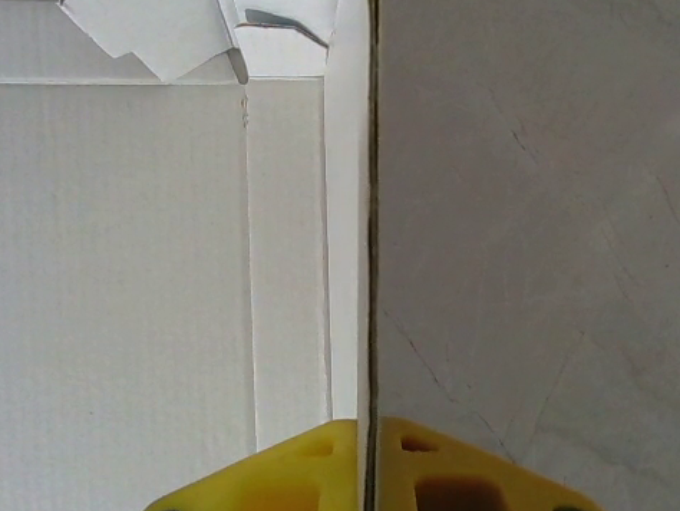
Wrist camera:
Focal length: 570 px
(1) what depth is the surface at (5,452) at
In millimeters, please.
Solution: Approx. 198 millimeters.
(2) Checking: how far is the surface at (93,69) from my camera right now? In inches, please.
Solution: Approx. 7.7 inches.
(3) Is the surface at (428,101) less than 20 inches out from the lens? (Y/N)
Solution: Y.
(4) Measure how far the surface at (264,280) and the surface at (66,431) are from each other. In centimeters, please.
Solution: Approx. 8.6 centimeters.
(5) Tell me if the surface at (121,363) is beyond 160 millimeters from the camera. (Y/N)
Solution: Y.
